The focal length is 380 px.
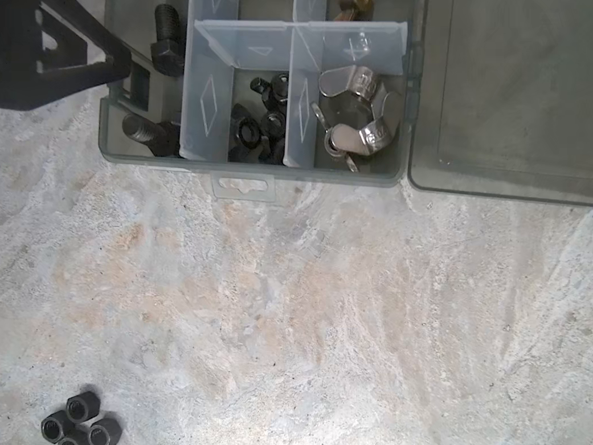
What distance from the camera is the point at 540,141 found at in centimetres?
24.1

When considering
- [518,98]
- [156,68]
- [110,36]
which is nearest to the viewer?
[518,98]

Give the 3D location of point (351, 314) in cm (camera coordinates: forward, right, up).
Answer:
(27.2, 4.1, -6.4)

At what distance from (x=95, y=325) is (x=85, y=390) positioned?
52 mm

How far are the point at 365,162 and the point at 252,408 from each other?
19.2 cm

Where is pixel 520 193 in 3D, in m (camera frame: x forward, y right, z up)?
(0.242, 0.151, 0.018)

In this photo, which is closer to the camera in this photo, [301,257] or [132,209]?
[301,257]

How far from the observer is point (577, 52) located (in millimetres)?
239

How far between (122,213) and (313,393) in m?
0.201

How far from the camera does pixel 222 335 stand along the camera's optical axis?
11.87 inches

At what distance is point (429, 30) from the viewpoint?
0.886ft

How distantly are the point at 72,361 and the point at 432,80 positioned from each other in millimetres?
349

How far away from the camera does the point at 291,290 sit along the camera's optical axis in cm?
28.7

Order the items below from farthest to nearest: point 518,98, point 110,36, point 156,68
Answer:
point 156,68 → point 110,36 → point 518,98

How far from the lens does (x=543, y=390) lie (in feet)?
0.743

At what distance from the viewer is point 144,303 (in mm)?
324

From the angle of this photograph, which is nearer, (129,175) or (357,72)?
(357,72)

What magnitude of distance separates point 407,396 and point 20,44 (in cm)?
29.6

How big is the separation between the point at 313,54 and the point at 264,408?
235 millimetres

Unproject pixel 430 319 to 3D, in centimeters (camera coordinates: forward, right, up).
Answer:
(25.4, 9.5, -6.5)

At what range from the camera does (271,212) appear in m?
0.297

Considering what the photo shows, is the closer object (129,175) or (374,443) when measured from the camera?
(374,443)

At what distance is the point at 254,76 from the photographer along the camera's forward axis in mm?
307
